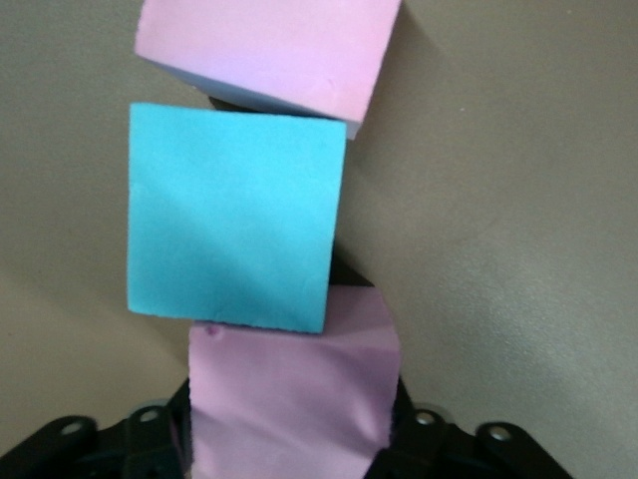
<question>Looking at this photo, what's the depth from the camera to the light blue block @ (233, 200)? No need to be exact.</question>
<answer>107 mm.</answer>
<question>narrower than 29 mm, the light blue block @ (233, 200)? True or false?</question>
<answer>false</answer>
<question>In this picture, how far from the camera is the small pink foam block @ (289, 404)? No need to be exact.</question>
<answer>117 mm.</answer>
